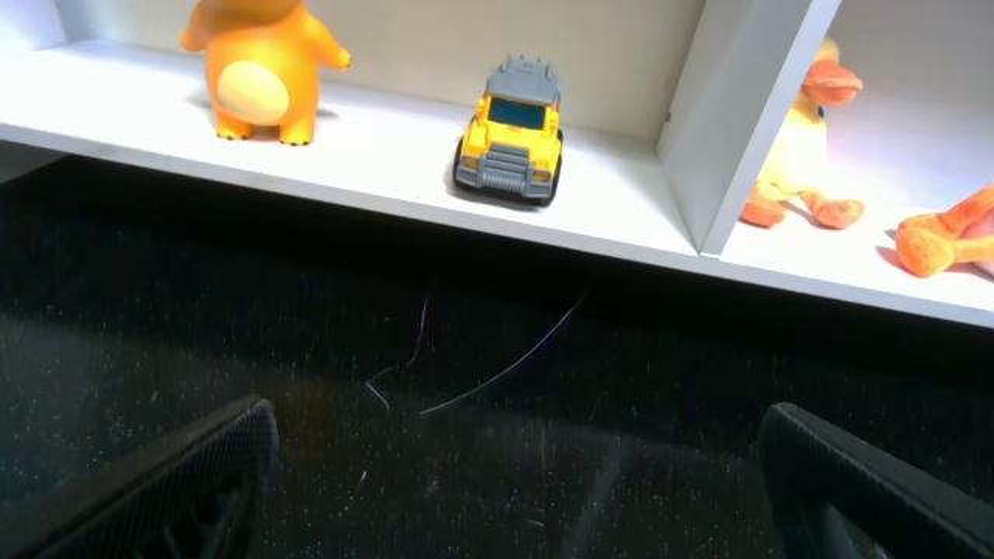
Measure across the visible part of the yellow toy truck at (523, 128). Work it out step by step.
Real size ~ 5.2 cm
Opposite edges: (473, 118), (561, 137)
Apparent size = sqrt((561 - 473)**2 + (137 - 118)**2) = 90 px
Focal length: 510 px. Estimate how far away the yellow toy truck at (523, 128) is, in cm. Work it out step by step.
Distance from the camera = focal length * real size / apparent size = 510 * 5.2 / 90 = 29.5 cm
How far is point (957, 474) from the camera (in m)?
0.310
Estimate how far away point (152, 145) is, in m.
0.307
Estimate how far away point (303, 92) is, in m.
0.315
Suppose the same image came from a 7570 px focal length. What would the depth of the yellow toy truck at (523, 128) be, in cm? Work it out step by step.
Distance from the camera = focal length * real size / apparent size = 7570 * 5.2 / 90 = 437.4 cm
